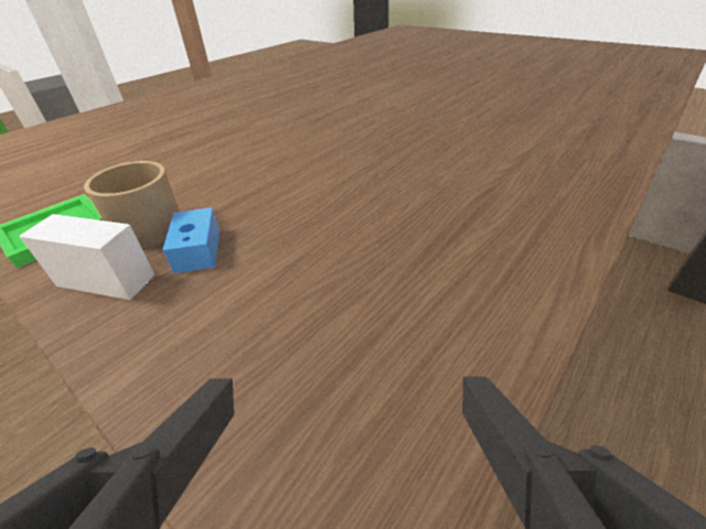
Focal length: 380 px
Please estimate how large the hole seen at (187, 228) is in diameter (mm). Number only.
17
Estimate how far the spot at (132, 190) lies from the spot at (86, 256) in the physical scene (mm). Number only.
90
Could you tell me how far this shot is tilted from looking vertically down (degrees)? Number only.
50
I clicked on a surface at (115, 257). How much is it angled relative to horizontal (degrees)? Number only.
90
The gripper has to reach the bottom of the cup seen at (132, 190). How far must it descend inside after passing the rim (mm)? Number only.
69
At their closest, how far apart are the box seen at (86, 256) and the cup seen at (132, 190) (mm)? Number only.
32
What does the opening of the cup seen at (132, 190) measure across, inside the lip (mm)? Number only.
73
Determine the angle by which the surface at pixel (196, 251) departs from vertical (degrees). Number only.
0
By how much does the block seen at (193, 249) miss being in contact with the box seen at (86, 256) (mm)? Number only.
19
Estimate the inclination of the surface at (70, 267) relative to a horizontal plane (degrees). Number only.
90
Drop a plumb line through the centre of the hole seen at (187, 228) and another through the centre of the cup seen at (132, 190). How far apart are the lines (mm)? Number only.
86
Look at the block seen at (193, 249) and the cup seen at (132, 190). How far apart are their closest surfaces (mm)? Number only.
8
